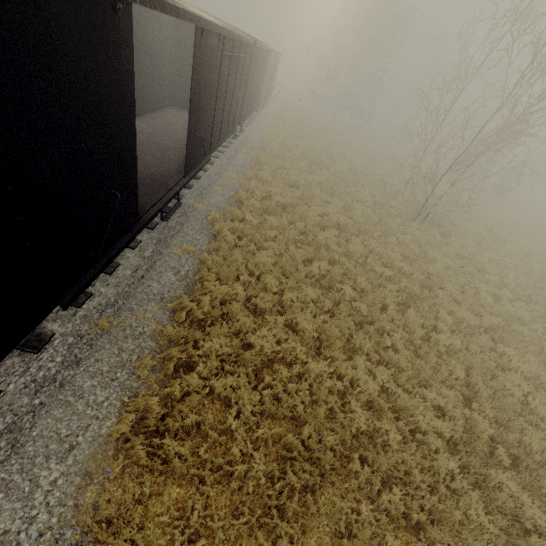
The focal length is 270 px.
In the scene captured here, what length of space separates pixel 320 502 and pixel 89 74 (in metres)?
6.76

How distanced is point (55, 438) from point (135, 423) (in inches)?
40.0

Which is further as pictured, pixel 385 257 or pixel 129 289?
pixel 385 257

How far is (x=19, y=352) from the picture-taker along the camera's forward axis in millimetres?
4320

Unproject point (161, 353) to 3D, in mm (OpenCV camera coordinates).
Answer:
(-2174, 1575, 5332)

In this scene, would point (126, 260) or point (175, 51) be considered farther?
point (175, 51)

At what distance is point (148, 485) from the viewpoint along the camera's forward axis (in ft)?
12.0

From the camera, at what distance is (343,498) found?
462 cm

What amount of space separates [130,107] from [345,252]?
838cm

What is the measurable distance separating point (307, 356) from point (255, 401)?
1877mm

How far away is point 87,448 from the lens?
12.5 feet

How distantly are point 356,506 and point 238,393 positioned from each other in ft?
8.73

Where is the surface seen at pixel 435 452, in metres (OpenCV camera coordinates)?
(3.33, 3.68, 5.59)

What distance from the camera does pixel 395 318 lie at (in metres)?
8.32

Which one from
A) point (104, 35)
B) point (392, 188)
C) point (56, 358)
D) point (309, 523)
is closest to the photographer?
point (104, 35)

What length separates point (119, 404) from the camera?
4.34 m

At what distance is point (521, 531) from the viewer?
5.00m

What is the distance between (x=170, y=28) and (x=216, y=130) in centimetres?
567

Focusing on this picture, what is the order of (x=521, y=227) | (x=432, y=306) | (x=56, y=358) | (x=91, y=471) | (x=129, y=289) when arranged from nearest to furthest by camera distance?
(x=91, y=471), (x=56, y=358), (x=129, y=289), (x=432, y=306), (x=521, y=227)

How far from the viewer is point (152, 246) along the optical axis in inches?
283

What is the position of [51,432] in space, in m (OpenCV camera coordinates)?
(-3.09, 2.22, 3.81)

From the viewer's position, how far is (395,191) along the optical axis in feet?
62.0

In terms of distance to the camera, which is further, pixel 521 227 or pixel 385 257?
pixel 521 227
